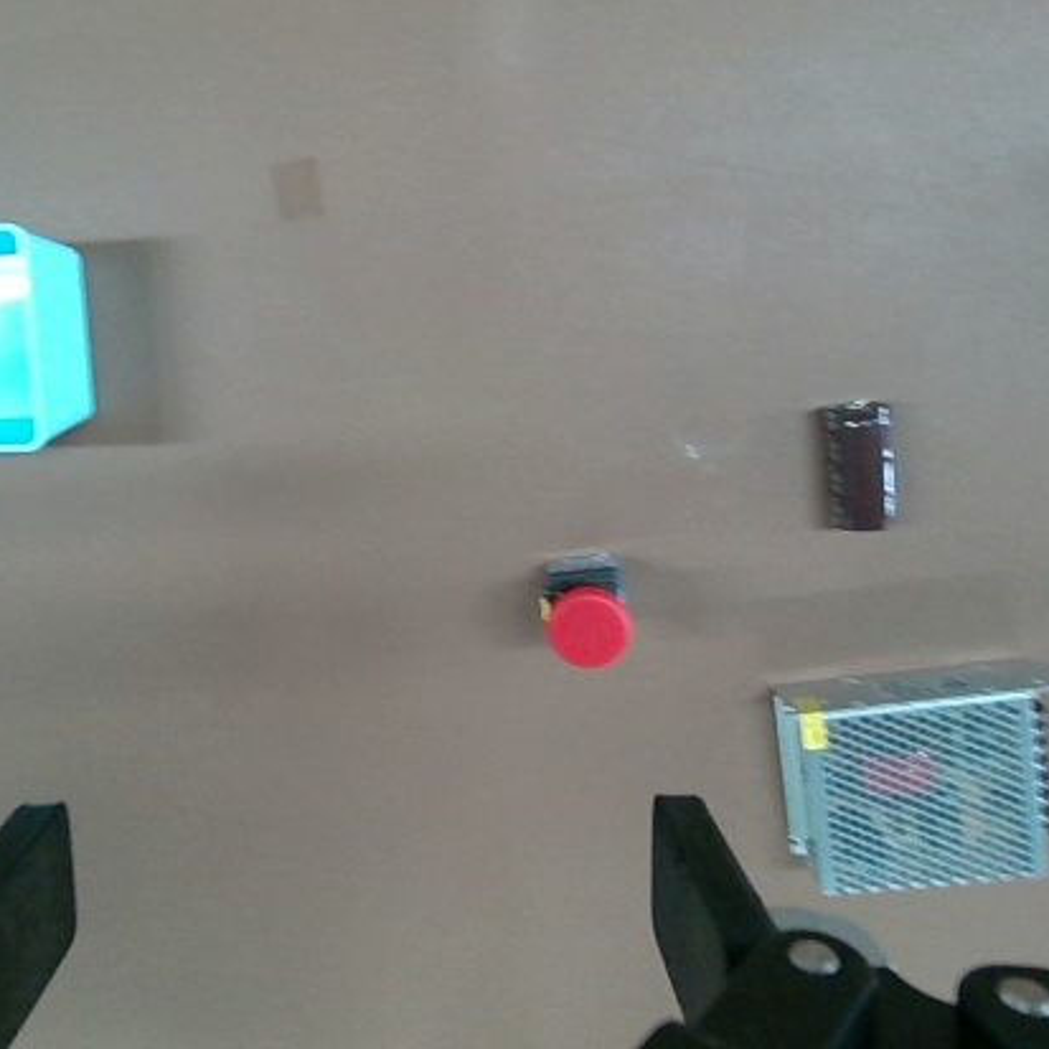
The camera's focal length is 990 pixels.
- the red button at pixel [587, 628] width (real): 0.038 meters
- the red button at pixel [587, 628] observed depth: 0.452 meters
